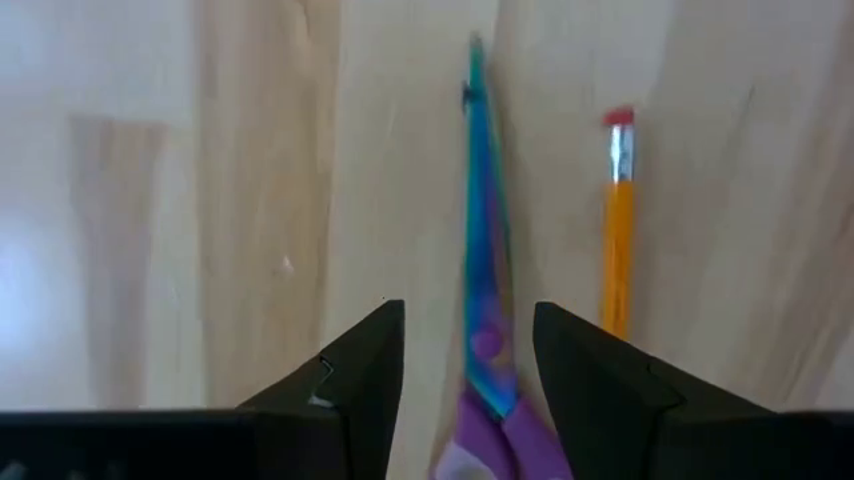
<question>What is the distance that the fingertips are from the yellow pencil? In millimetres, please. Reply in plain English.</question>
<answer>approx 78mm</answer>
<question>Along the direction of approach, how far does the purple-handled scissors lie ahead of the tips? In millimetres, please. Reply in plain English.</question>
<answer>Something like 23mm.</answer>
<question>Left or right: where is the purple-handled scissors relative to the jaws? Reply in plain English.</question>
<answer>Right, that's it.</answer>
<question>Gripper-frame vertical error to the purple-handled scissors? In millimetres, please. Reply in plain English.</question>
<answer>64mm down relative to the gripper axis.</answer>
